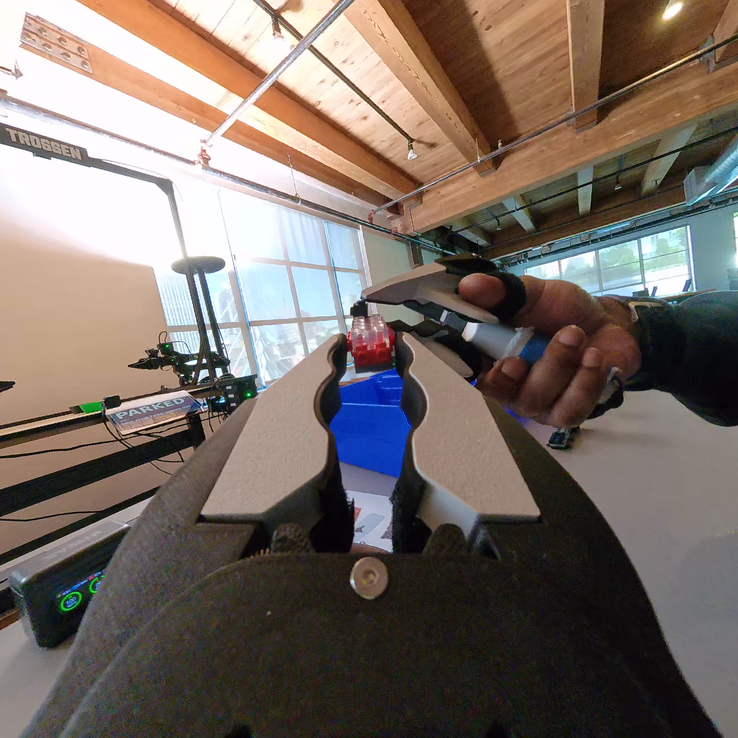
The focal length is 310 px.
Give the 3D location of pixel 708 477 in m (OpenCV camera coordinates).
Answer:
(0.319, 0.102, 0.290)

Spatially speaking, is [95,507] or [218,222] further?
[218,222]

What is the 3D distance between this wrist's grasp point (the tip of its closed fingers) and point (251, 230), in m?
3.707

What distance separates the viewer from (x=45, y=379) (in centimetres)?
188.5

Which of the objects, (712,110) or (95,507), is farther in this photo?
(712,110)

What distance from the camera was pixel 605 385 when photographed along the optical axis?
0.596 ft

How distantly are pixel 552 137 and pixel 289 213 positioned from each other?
11.836 feet

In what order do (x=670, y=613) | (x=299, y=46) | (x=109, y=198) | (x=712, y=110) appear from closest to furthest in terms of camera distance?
1. (x=670, y=613)
2. (x=299, y=46)
3. (x=109, y=198)
4. (x=712, y=110)

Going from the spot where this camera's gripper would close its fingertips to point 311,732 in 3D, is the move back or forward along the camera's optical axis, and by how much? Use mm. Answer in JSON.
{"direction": "back", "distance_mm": 115}

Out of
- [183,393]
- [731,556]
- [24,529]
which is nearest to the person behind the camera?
[731,556]

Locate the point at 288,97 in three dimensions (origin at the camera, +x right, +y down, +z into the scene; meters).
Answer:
(-0.771, -2.612, 2.978)

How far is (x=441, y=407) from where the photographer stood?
90 mm

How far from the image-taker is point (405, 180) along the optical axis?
15.685 ft

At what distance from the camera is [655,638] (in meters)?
0.047

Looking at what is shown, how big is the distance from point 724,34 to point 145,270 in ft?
18.375

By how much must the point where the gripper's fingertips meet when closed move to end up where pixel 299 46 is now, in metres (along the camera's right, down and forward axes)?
(-0.426, -1.965, 1.749)

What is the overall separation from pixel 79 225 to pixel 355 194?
10.943 feet

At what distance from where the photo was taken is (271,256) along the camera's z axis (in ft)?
11.543

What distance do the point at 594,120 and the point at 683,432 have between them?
515.3 centimetres

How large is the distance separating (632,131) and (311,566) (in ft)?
18.184

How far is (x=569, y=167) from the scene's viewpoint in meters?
4.057

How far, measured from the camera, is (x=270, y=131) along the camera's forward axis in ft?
9.659

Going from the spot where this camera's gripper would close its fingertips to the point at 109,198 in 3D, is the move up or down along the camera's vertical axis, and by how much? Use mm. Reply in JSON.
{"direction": "up", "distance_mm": 1232}

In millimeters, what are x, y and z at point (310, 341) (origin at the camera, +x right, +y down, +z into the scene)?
(-729, -339, 3875)

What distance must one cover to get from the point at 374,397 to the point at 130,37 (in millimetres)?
2898

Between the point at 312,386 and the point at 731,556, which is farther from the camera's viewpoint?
the point at 731,556

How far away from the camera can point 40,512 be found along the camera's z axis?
171.9 centimetres
